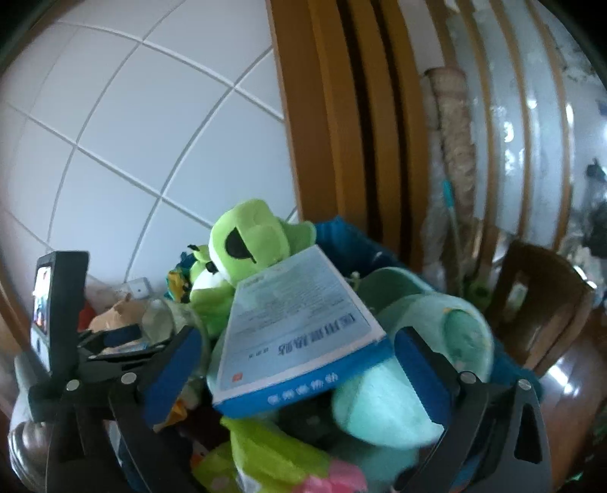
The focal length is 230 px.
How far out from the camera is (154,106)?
1.641 ft

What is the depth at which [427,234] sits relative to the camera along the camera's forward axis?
780 mm

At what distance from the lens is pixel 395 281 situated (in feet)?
0.830

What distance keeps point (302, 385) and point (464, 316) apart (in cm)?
11.2

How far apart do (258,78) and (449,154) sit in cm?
74.2

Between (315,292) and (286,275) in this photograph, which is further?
(286,275)

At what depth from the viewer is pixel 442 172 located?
28.68 inches

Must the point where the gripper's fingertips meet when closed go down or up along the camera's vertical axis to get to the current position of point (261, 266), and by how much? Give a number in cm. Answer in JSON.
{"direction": "up", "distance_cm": 2.9}

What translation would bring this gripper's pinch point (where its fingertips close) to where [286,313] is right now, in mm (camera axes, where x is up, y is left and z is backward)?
(-1, 10, -28)

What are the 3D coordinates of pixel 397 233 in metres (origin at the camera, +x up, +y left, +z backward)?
(0.087, -0.341, -0.758)

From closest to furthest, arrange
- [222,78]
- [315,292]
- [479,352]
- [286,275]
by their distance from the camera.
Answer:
[479,352] → [315,292] → [286,275] → [222,78]

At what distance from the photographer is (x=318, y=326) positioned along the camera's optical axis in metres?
0.132

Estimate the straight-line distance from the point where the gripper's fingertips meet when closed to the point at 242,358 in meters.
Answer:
0.043

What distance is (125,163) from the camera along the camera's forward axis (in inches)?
21.32

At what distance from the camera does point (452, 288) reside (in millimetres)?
936

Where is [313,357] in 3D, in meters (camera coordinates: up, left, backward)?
(-0.050, -0.008, -0.111)

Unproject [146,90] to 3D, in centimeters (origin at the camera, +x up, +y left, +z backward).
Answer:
(51.8, 47.1, -46.5)

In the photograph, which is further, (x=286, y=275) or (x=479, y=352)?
(x=286, y=275)

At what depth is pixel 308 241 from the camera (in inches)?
11.56

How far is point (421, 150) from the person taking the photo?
25.65 inches

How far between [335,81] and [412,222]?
0.536 meters

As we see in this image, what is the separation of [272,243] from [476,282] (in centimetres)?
117.8

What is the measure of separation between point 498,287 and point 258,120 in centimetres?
105.1

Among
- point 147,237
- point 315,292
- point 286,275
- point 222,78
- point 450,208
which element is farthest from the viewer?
point 450,208

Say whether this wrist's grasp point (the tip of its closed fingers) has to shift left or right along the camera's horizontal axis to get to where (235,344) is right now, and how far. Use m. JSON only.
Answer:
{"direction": "left", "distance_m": 0.043}

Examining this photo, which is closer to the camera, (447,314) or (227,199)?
(447,314)

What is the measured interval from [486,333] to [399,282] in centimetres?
13.3
